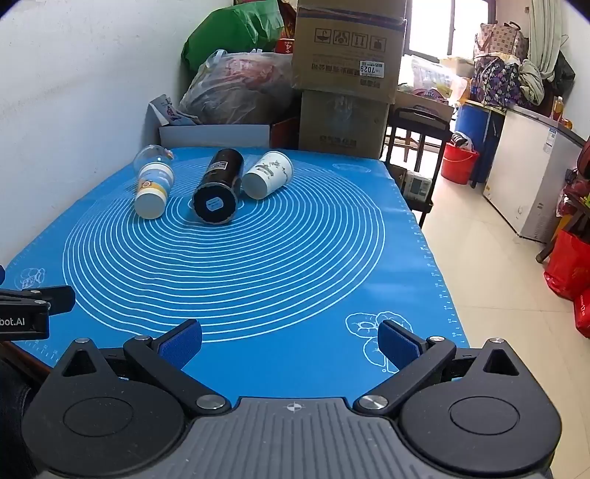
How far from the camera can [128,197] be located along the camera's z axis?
1.533 feet

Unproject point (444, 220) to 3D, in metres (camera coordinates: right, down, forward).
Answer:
(0.946, -0.237, 1.502)

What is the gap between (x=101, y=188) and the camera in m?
0.516

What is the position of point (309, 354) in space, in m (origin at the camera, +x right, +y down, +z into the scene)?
(0.016, 0.085, 0.234)

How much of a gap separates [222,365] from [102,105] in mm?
671

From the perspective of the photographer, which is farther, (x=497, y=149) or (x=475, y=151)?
(x=475, y=151)

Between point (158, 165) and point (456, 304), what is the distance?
109.5cm

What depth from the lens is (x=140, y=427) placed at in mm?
43

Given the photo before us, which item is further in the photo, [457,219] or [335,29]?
[457,219]

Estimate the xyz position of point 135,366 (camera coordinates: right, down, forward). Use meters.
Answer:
(-0.049, 0.034, 0.073)

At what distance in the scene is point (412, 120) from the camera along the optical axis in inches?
27.09

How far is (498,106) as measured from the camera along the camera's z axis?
1.471 meters

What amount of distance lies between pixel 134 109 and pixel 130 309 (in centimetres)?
65.4

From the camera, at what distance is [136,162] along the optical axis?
1.532 feet

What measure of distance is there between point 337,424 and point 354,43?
71.0 cm

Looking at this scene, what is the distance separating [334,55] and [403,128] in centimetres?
31.4

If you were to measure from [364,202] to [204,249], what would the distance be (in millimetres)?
295

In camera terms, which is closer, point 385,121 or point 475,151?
point 385,121

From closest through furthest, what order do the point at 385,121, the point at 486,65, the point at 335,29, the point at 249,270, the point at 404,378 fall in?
the point at 404,378 < the point at 249,270 < the point at 335,29 < the point at 385,121 < the point at 486,65

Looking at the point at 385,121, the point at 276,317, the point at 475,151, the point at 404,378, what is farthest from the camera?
the point at 475,151

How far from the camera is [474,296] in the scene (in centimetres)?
98.6

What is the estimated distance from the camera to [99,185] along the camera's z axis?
528mm

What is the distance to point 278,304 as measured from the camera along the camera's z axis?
279mm
